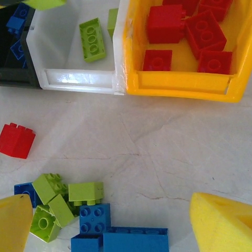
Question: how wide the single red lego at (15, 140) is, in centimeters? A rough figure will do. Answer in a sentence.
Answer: Side to side, the width of the single red lego at (15, 140) is about 4 centimeters.

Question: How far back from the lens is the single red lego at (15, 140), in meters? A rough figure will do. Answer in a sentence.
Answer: Along the camera's viewing axis, the single red lego at (15, 140) is 0.27 meters out.

